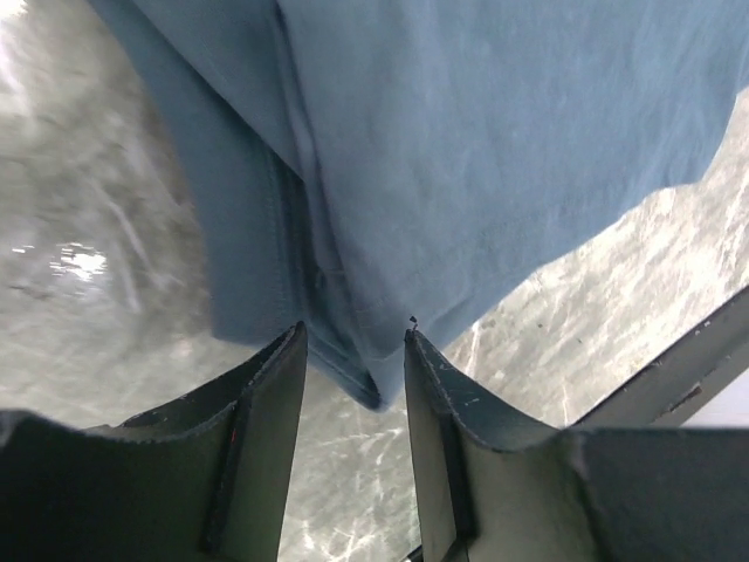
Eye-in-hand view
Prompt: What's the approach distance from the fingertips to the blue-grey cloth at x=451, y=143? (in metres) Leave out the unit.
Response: 0.043

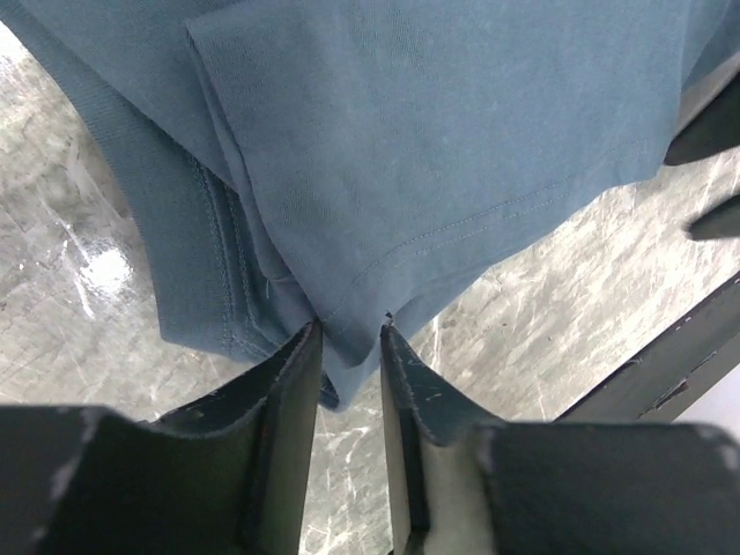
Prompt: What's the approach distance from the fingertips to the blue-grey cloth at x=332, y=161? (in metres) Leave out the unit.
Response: 0.036

